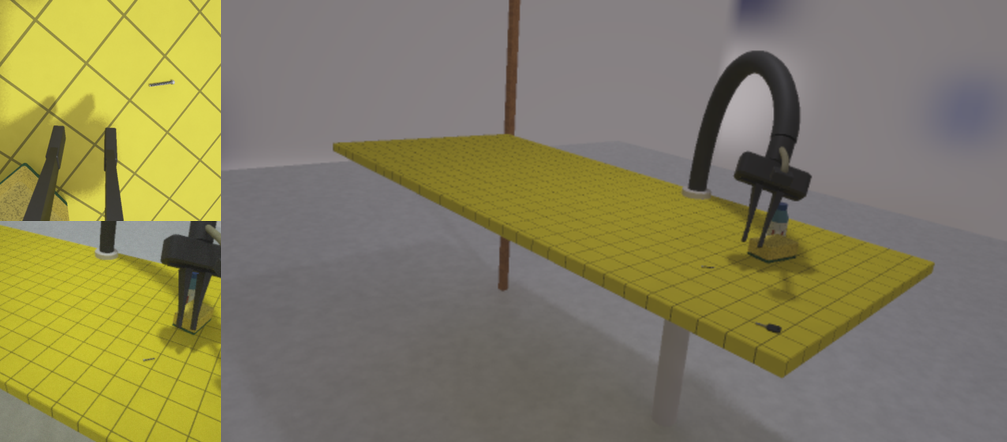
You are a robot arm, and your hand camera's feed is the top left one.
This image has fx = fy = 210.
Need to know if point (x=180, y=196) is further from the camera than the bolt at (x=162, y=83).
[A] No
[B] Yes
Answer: B
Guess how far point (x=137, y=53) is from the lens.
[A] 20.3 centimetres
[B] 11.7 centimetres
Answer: A
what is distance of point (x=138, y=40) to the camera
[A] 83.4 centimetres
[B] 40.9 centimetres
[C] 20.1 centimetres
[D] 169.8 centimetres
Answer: C
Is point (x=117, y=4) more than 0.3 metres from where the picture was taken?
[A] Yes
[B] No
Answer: B
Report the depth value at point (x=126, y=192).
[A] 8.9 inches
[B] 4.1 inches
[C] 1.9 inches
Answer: A
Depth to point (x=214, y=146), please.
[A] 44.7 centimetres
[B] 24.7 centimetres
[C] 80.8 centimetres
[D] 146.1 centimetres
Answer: B
